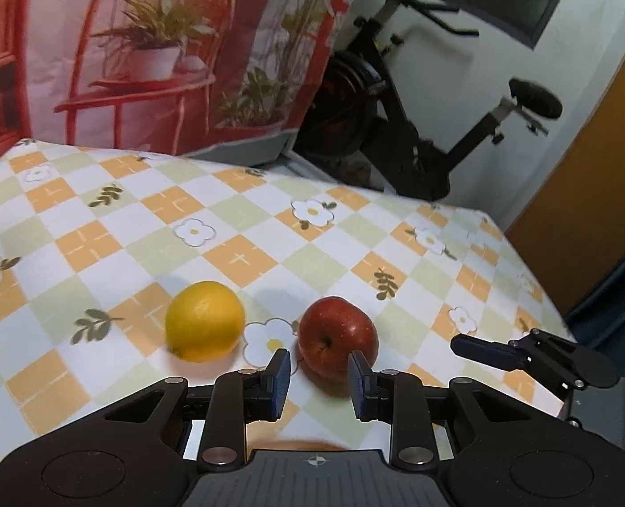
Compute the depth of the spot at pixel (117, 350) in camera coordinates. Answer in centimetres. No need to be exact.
22 centimetres
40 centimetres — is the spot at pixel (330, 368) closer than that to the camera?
Yep
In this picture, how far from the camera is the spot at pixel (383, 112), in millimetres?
1245 millimetres
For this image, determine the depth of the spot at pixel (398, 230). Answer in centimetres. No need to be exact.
46 centimetres
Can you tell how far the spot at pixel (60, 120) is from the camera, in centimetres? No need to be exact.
53 centimetres
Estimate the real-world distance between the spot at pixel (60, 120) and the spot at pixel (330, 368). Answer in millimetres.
736 millimetres
